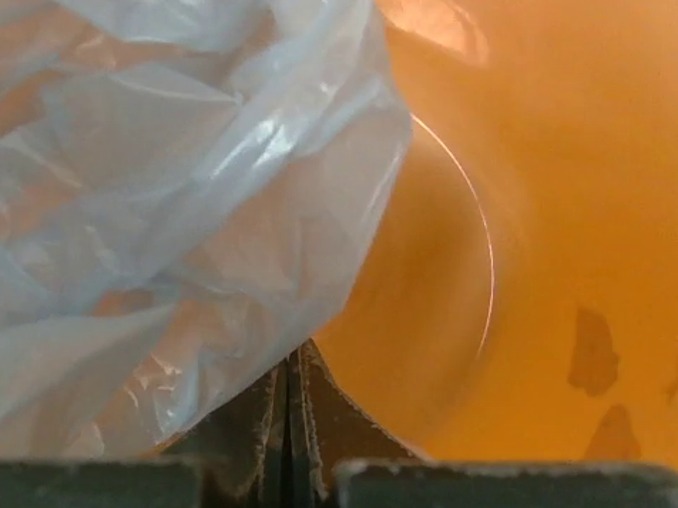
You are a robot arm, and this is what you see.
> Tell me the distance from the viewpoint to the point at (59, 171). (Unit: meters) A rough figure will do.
Roughly 0.21 meters.
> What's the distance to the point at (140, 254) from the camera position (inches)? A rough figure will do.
It's 8 inches away.
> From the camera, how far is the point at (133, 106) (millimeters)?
Around 205 millimeters.
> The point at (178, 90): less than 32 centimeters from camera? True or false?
true
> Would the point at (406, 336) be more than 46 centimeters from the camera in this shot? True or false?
false
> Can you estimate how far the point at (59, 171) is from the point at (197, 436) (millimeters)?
Best guess: 157 millimeters.
